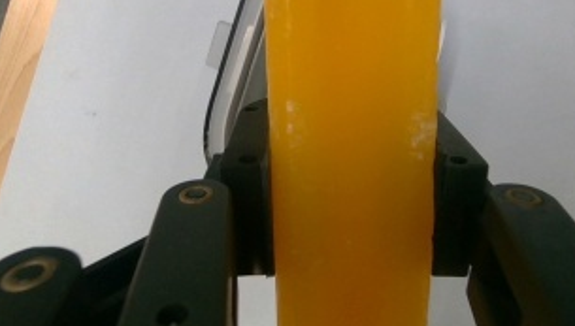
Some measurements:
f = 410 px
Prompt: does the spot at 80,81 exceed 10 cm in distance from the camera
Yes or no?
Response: yes

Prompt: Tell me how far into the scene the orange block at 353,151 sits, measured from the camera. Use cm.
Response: 7.7 cm

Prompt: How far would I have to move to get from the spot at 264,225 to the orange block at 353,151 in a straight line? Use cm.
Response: 2.5 cm

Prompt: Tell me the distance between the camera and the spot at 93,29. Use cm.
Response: 27.2 cm

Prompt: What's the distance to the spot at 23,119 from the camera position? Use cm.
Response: 28.8 cm

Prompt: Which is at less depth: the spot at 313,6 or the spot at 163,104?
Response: the spot at 313,6

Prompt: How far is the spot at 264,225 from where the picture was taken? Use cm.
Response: 8.6 cm

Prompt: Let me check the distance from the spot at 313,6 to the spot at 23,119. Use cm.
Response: 28.5 cm

